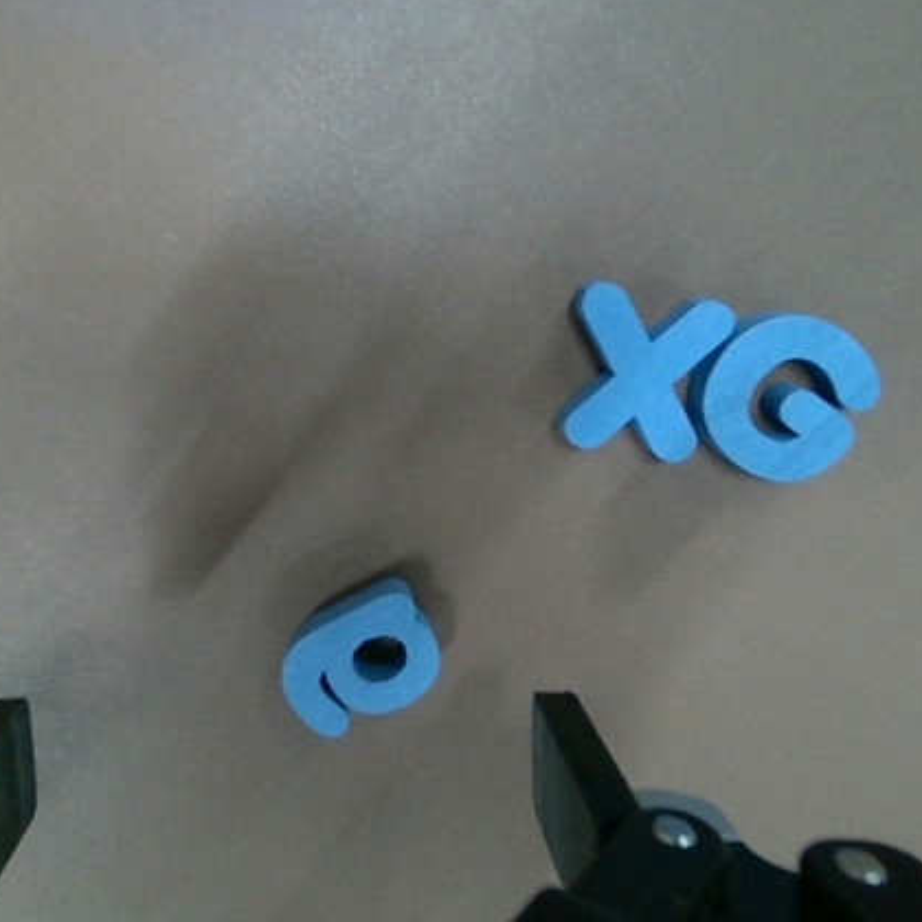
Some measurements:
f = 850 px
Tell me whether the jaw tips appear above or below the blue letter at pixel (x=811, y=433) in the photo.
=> In the photo, the jaw tips are below the blue letter at pixel (x=811, y=433).
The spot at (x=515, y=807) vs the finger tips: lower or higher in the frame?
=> The spot at (x=515, y=807) is lower in the frame.
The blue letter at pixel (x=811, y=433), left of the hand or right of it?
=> From what I can see, right.
